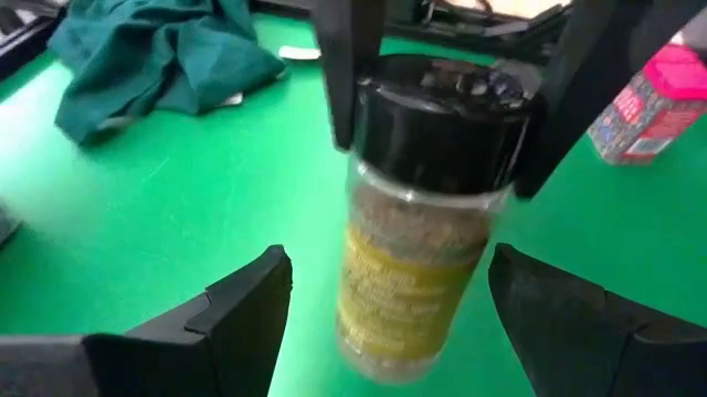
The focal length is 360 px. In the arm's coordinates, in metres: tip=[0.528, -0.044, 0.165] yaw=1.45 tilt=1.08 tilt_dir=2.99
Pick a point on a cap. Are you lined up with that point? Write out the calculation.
Cap: pixel (442, 122)
Going straight down, the gripper lands at: (390, 264)
Error right in the picture ≈ 0.004 m
Error up in the picture ≈ 0.000 m
Picture right, in the arm's axes = (cos(yaw), sin(yaw)) = (cos(1.45), sin(1.45)) = (0.121, 0.993)
Picture up, in the arm's axes = (-sin(yaw), cos(yaw)) = (-0.993, 0.121)
Move = error right · picture right + error up · picture up = 0.004 · (0.121, 0.993) + 0.000 · (-0.993, 0.121) = (0.000, 0.004) m
New position = tip + move = (0.528, -0.044) + (0.000, 0.004) = (0.528, -0.040) m
Distance to move = √(0.000² + 0.004²) = 0.004 m
Lined up (within 0.02 m)? 0.004 < 0.02, so yes
